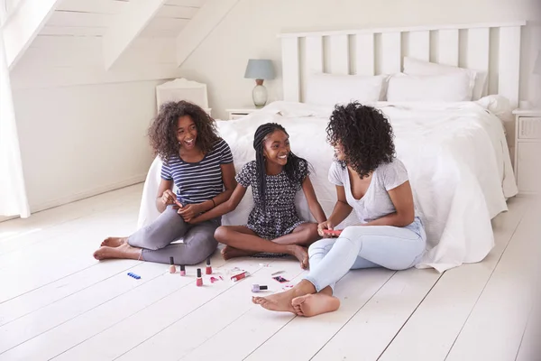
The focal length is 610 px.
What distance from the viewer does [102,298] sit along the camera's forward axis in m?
2.34

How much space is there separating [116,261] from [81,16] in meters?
1.94

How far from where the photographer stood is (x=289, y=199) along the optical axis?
272 centimetres

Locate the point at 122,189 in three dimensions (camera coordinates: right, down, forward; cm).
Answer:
(-111, 7, 455)

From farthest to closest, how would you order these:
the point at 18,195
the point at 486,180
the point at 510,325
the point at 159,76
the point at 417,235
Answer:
the point at 159,76, the point at 18,195, the point at 486,180, the point at 417,235, the point at 510,325

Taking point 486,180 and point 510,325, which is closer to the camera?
point 510,325

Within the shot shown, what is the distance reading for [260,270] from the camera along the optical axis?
256cm

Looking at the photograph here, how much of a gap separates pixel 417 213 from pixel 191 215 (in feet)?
3.29

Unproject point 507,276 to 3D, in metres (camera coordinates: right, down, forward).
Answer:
(0.92, 0.37, 2.35)

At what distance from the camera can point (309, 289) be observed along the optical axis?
6.86 feet

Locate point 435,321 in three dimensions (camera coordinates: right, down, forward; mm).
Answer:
(534, 458, 1966)

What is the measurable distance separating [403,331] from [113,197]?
2.86 m

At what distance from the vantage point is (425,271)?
2.45 m

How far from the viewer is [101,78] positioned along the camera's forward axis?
173 inches

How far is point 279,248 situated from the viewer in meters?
2.64

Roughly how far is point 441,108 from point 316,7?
4.62 feet

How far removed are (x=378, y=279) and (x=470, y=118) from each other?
136cm

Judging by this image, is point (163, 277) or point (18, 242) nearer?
point (163, 277)

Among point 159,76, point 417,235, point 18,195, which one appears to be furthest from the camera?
point 159,76

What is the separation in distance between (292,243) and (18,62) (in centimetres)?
222

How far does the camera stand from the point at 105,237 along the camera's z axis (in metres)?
3.22

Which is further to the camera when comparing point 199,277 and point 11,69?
point 11,69

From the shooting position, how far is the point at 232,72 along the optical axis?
16.4 feet
